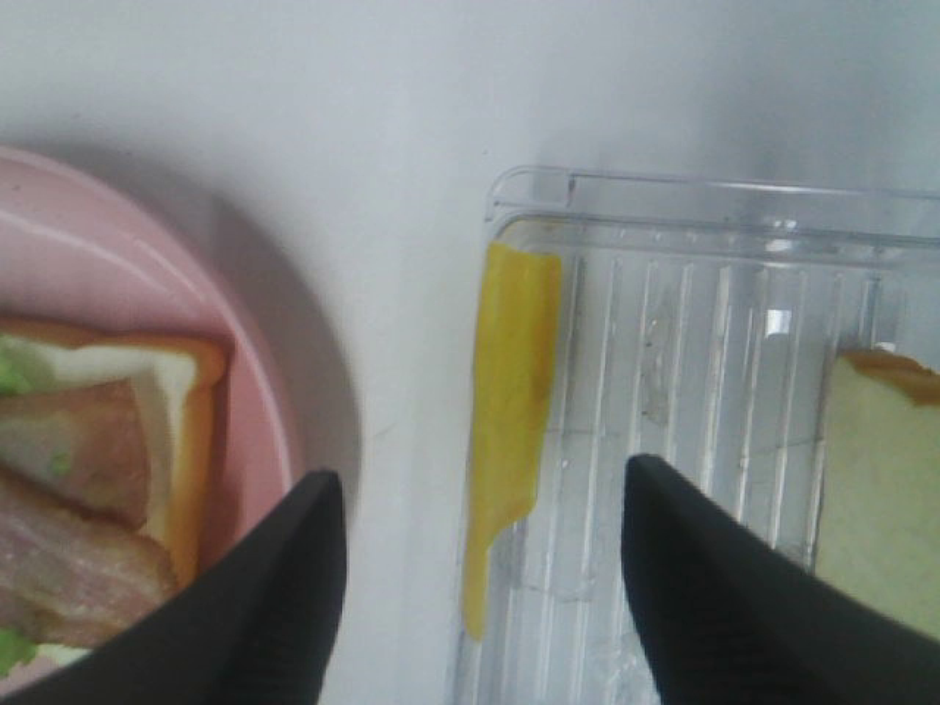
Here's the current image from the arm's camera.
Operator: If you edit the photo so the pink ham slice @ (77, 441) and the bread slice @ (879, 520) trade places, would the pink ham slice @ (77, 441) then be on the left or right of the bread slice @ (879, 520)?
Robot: right
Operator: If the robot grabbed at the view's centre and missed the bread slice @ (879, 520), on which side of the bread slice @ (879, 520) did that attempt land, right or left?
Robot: left
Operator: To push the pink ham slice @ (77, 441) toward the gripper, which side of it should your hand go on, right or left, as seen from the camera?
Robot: left
